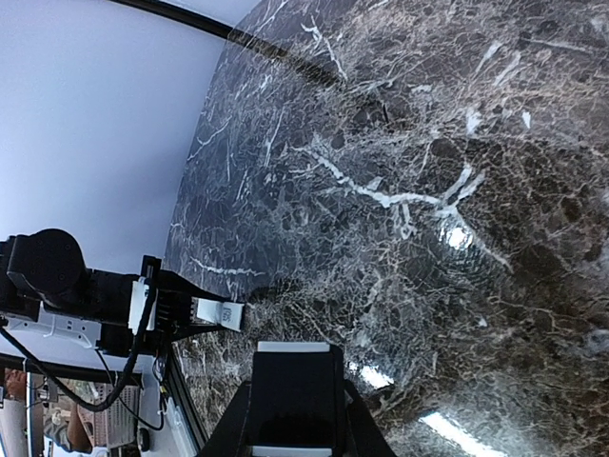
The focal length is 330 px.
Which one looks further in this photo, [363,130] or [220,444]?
[363,130]

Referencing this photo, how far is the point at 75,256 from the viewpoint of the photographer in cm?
22.9

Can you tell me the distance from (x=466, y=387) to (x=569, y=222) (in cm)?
8.4

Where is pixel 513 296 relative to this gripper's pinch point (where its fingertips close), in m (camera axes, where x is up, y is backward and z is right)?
(0.024, -0.021, 0.092)

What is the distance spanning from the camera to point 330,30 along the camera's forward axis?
287mm

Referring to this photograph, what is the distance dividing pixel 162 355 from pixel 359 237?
55.9 centimetres

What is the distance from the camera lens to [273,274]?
0.287m

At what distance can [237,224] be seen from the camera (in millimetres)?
384

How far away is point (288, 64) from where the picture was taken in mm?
356

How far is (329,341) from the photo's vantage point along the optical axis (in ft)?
0.684

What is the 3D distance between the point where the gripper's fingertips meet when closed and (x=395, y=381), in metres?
0.088

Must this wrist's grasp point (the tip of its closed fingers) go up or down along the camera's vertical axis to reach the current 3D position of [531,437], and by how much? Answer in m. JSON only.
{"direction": "down", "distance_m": 0.032}

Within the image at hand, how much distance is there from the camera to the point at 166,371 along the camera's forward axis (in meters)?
0.563

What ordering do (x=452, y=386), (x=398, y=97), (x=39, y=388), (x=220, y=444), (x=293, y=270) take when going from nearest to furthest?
1. (x=220, y=444)
2. (x=452, y=386)
3. (x=398, y=97)
4. (x=293, y=270)
5. (x=39, y=388)

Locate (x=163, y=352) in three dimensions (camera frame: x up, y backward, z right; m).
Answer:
(-0.249, -0.592, -0.267)

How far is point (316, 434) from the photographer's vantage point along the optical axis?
65 mm

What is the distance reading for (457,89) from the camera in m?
0.156

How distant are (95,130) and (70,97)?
11.2 centimetres

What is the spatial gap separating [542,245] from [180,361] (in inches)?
21.12

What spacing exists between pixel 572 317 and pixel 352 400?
0.092m

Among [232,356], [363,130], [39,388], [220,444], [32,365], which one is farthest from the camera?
[39,388]

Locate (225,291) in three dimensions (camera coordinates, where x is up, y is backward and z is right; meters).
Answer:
(-0.074, -0.376, -0.082)

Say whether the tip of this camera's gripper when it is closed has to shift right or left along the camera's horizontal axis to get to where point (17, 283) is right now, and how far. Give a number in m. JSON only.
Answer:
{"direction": "left", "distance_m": 0.250}

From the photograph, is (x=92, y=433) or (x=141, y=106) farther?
(x=92, y=433)

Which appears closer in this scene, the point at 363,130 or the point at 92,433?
the point at 363,130

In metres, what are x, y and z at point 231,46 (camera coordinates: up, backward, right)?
(0.420, -0.659, -0.146)

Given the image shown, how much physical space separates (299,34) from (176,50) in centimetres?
53.9
